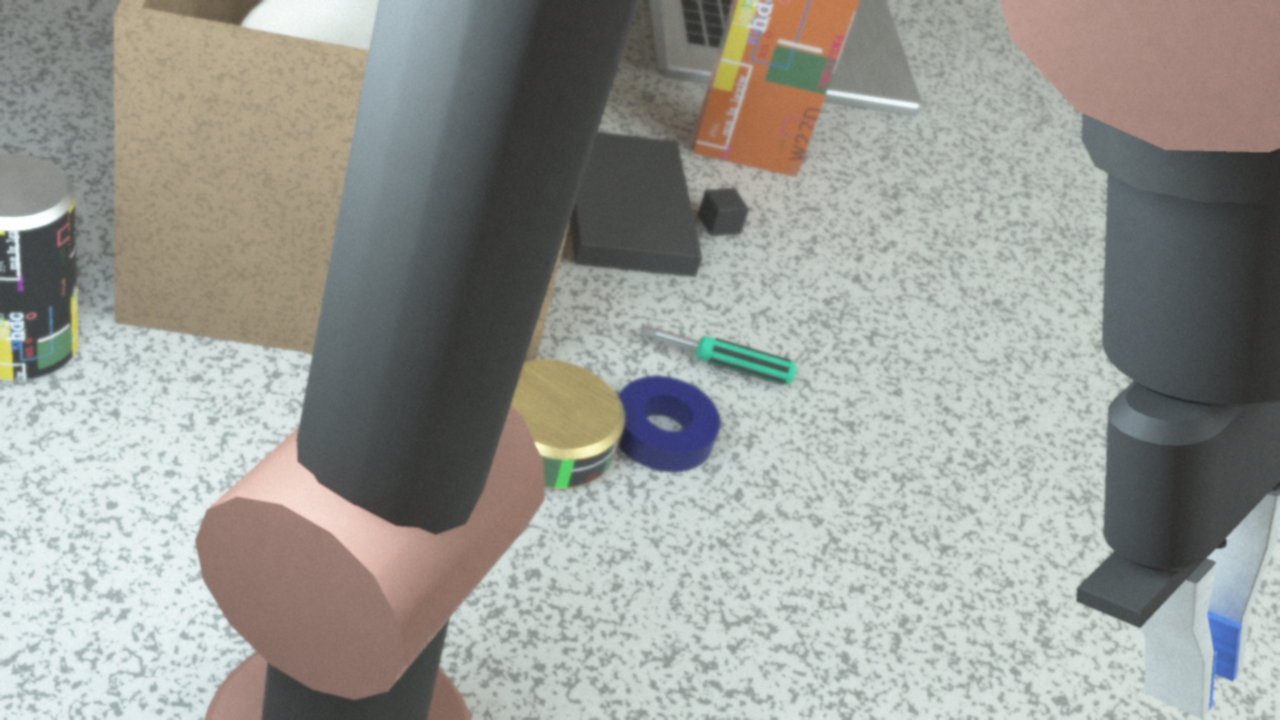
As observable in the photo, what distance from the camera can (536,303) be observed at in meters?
0.546

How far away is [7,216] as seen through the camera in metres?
0.841

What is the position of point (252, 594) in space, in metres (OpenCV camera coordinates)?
(-0.154, 0.093, 0.625)

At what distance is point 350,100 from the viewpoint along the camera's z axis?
2.835 feet

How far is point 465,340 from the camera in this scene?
0.532 m

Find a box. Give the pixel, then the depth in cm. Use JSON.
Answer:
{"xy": [635, 208], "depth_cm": 114.4}

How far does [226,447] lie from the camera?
3.011 ft

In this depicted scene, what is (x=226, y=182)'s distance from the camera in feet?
2.955

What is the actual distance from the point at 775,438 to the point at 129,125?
0.442 metres

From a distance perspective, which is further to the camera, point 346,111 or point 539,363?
point 539,363

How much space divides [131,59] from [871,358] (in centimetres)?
53.6

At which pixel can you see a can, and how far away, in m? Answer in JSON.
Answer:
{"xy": [569, 420], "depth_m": 0.947}

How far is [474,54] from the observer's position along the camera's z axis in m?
0.453

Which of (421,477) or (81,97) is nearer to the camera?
(421,477)

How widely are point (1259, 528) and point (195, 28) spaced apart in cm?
59.9

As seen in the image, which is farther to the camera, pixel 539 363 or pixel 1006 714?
pixel 539 363

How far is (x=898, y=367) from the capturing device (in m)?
1.109

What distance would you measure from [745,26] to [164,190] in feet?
1.532

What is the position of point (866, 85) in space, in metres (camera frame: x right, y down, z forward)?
(0.197, -0.238, 1.365)
